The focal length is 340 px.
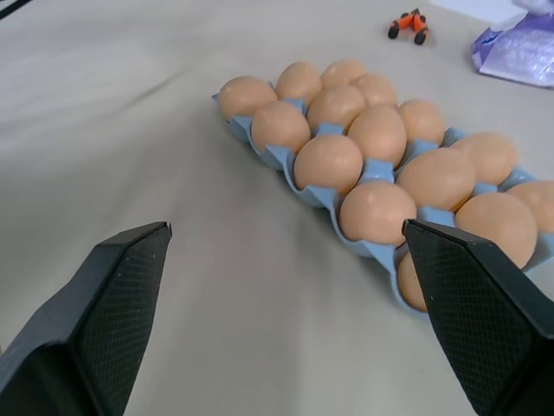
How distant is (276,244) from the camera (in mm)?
208

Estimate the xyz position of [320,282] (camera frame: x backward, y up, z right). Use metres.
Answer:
(-0.191, -0.043, 0.027)

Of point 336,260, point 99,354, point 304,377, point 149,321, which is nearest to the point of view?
point 99,354

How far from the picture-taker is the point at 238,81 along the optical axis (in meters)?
0.265

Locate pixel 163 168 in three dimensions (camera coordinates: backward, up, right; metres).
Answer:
(-0.248, 0.027, -0.079)

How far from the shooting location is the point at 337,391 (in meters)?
0.150

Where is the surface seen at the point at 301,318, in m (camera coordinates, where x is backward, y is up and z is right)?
(-0.174, -0.057, 0.015)

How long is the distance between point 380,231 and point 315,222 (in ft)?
0.171

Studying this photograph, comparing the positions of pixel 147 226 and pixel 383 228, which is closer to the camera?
pixel 147 226

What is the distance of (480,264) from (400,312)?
125 millimetres

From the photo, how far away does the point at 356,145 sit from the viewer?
0.217 metres

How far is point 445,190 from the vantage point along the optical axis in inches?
7.74

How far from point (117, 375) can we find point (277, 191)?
185mm

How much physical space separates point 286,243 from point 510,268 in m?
0.147

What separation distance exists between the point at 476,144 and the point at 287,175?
0.128 metres

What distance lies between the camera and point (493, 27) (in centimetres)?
43.7

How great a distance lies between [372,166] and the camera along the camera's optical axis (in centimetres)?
21.3

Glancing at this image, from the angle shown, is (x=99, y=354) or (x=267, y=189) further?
(x=267, y=189)

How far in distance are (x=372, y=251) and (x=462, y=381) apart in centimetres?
10.3

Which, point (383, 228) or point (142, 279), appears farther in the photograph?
point (383, 228)

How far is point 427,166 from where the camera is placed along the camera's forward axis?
0.202 m

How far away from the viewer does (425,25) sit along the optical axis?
495mm

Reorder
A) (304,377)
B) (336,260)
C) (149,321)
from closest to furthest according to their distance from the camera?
(149,321) < (304,377) < (336,260)
